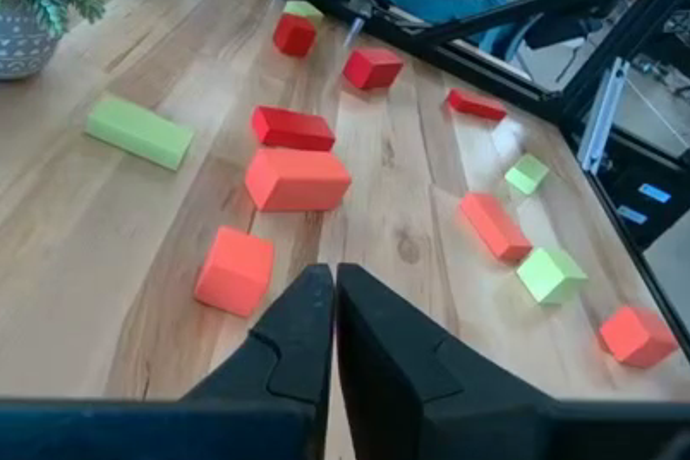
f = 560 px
Q: Always grabbing the leftmost remaining item in view, which of the red block @ [289, 129] or the yellow-green block @ [124, 124] gets picked second?
A: The red block.
Q: After rotating the image 180 degrees, is the orange-red block @ [236, 277] on the right or left of the yellow-green block @ [124, 124]?
A: Left.
Q: Reading the image from its top edge downward, does the orange-red block @ [236, 277] come after the red block @ [289, 129]?
A: Yes.
